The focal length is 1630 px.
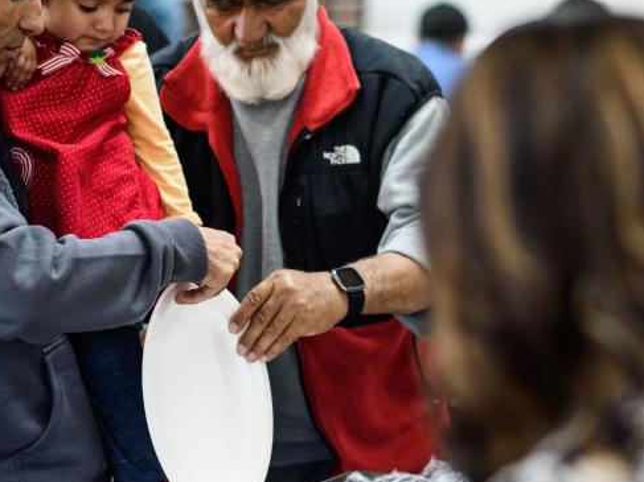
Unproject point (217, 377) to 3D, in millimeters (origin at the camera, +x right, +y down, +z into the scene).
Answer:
(-162, 212, 2525)

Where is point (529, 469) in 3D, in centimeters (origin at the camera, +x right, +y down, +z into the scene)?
(16, 18, 131)

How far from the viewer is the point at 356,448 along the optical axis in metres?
2.92

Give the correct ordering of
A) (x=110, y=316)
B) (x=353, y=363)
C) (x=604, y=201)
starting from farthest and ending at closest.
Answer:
(x=353, y=363) > (x=110, y=316) > (x=604, y=201)

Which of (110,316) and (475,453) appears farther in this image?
(110,316)

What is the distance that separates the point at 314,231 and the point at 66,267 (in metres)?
0.81

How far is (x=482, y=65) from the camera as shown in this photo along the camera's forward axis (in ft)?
4.38

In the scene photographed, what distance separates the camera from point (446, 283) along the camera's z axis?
4.35ft

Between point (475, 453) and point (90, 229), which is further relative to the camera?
point (90, 229)

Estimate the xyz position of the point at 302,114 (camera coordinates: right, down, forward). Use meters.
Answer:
(-0.04, -0.23, 2.90)

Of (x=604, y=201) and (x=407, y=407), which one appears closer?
(x=604, y=201)

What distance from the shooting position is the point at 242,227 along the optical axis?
9.51 feet

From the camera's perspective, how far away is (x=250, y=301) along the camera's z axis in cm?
254

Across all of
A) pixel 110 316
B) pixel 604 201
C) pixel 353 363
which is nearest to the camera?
pixel 604 201

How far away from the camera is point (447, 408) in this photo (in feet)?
9.78

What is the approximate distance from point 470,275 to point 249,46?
1.65m

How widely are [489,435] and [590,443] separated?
0.09 metres

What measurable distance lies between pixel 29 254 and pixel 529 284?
1.01m

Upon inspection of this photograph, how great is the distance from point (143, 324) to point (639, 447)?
57.7 inches

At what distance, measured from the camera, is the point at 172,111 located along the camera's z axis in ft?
9.63

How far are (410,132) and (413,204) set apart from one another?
0.14 m

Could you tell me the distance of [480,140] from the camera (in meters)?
1.30

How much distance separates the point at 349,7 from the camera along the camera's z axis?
10311 millimetres
